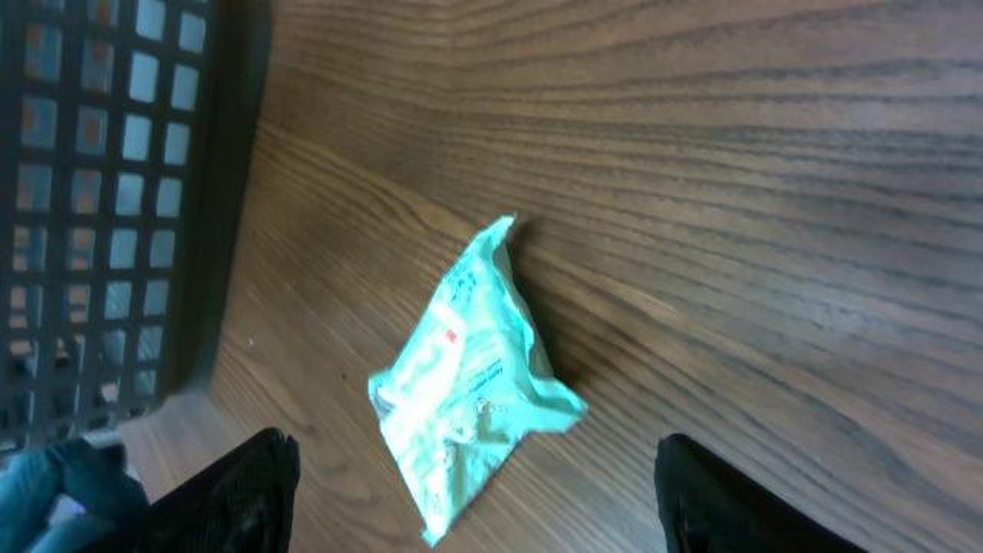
Taken left-right from the claw, the dark grid basket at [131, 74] is located 208 mm to the left.
Moving straight along its axis, the tool tip reaches the level of the dark grid basket after 235 mm.
To point straight at the dark grid basket, the robot's hand shifts in its camera picture up.
